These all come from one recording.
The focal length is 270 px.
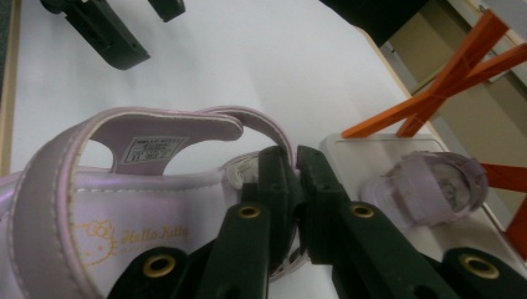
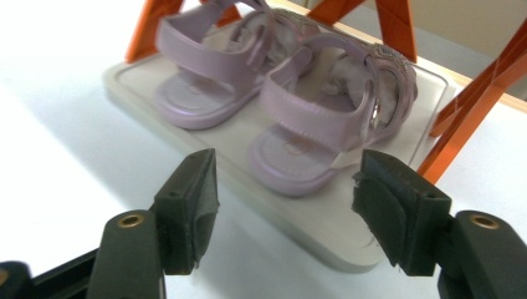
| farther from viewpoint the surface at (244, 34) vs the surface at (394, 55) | The surface at (244, 34). |
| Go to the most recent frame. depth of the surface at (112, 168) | 17.2 cm. |
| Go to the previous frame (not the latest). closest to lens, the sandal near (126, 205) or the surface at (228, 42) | The sandal near (126, 205). |
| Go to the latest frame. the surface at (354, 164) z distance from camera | 19.0 cm. |
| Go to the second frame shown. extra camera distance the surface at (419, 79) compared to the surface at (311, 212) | 11.9 cm. |
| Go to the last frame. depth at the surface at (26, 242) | 13.7 cm. |
